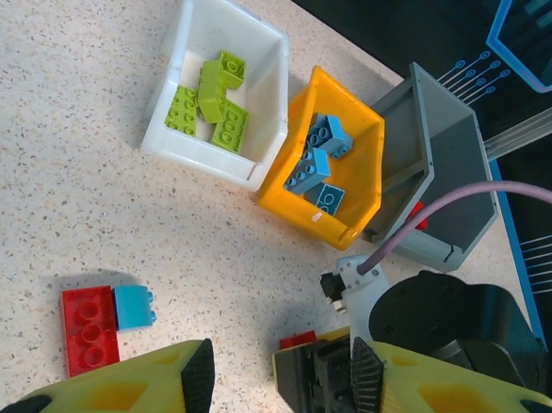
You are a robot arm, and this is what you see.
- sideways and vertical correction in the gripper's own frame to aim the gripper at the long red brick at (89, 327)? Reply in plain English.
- The in-plane displacement from the gripper axis to the long red brick at (89, 327) amounts to 0.136 meters to the left and 0.106 meters down.
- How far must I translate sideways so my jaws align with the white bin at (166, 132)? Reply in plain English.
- It's 0.103 meters to the left.
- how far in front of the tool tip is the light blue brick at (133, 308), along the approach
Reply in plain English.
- Around 0.143 meters forward.
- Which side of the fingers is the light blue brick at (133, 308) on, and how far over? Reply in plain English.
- 0.111 meters to the left, approximately.
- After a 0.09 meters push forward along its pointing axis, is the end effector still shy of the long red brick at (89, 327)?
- Yes
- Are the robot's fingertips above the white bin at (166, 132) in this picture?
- No.
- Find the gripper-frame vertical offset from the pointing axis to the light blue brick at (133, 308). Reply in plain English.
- The up/down move of the end effector in its own frame that lines it up with the light blue brick at (133, 308) is 0.104 meters down.
